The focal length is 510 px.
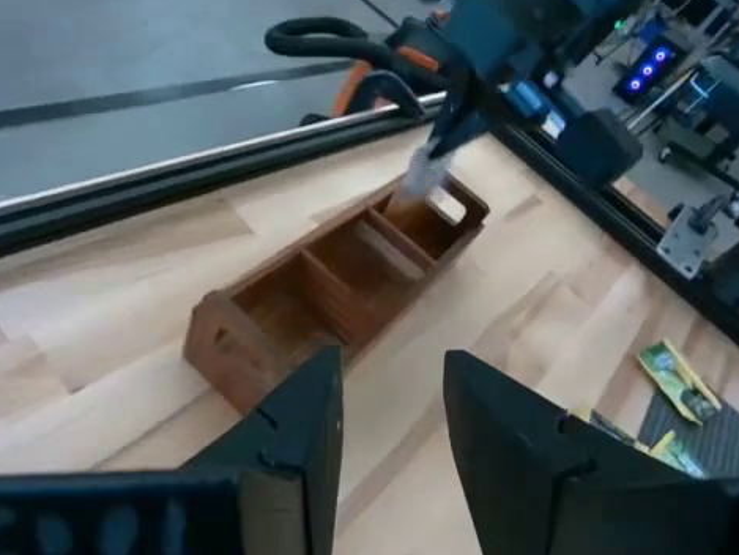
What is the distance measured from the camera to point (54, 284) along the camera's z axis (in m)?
0.29

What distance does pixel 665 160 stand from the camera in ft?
10.93

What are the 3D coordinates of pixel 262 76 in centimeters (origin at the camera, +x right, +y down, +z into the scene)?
(-46.2, -86.2, 217.5)

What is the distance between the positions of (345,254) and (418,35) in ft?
4.72

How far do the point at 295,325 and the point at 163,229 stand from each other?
0.376 ft

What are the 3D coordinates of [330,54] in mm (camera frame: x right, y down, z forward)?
(-132, -740, 1689)

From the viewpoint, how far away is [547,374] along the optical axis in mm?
411

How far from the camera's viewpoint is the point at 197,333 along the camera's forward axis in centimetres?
27.5

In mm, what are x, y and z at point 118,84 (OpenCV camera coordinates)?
(-891, -686, 1778)

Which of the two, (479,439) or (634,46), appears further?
(634,46)

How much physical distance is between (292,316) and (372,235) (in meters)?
0.09

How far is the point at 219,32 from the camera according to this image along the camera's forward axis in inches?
89.95

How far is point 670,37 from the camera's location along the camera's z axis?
3.81m

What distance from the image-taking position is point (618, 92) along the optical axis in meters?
3.81

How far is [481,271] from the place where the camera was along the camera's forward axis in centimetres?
46.2

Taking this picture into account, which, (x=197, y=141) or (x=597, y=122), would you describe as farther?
(x=197, y=141)

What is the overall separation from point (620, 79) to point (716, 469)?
13.753ft

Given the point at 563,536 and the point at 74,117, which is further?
the point at 74,117

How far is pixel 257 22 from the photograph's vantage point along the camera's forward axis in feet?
8.09

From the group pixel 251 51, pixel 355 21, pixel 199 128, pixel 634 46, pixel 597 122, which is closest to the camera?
pixel 597 122

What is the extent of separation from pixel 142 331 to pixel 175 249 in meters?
0.07

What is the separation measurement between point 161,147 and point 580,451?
179.9 cm

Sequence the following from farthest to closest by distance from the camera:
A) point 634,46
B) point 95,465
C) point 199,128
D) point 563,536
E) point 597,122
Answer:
point 634,46, point 199,128, point 597,122, point 95,465, point 563,536
